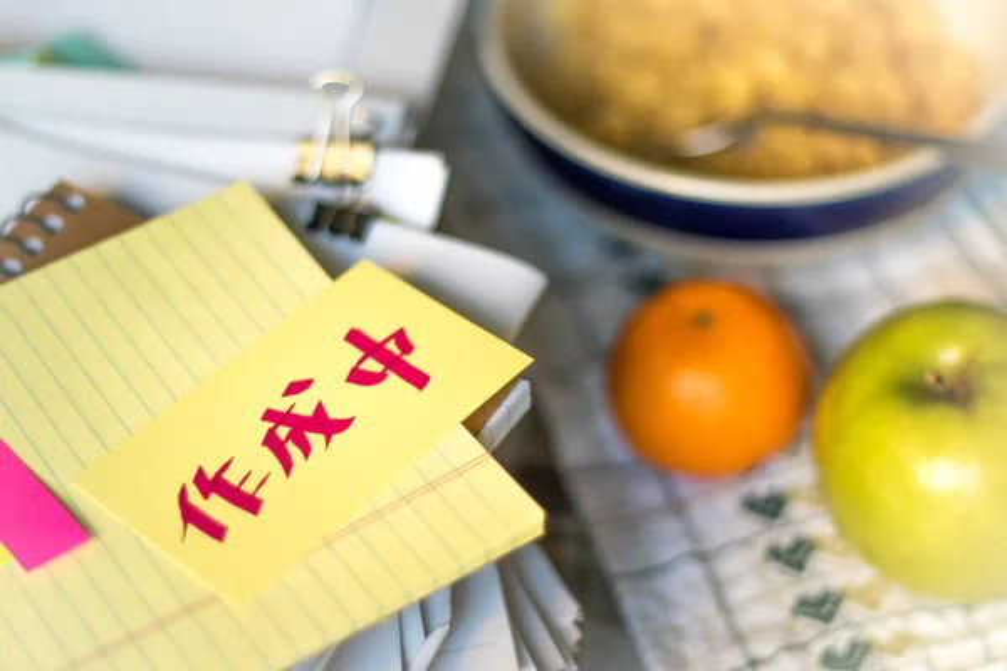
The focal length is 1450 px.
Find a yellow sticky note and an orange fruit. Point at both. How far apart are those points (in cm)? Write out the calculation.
Yellow sticky note: at (301, 430), depth ≈ 42.1 cm
Orange fruit: at (709, 378), depth ≈ 52.1 cm
Gap across the image ≈ 13.3 cm
Depth gap = 52.1 - 42.1 = 10.0 cm
Distance = sqrt(gap across the image^2 + depth gap^2) = sqrt(13.3^2 + 10.0^2) = 16.6 cm
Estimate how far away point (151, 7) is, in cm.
57.4
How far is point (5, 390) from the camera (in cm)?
42.7
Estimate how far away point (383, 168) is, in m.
0.486
